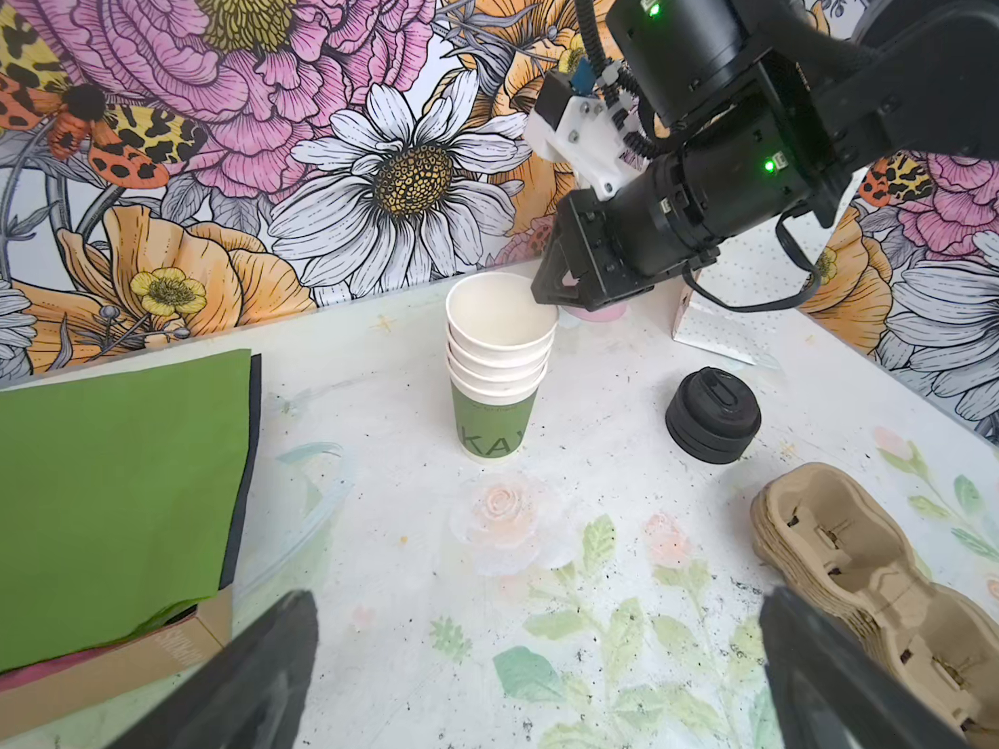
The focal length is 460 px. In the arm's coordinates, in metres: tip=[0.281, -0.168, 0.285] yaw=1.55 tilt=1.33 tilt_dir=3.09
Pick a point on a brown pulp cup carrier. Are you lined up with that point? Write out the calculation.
Brown pulp cup carrier: at (831, 537)
Going straight down, the gripper lands: below the picture
Gap right in the picture ≈ 0.294 m
Gap up in the picture ≈ 0.169 m
Picture right, in the arm's axes = (cos(yaw), sin(yaw)) = (cos(1.55), sin(1.55)) = (0.021, 1.000)
Picture up, in the arm's axes = (-sin(yaw), cos(yaw)) = (-1.000, 0.021)
Move = gap right × picture right + gap up × picture up = 0.294 × (0.021, 1.000) + 0.169 × (-1.000, 0.021) = (-0.163, 0.298) m
Goal = tip + move = (0.281, -0.168) + (-0.163, 0.298) = (0.118, 0.130) m
Distance to move = √((-0.163)² + 0.298²) = 0.340 m
Lined up (within 0.02 m)? 0.340 ≥ 0.02, so no
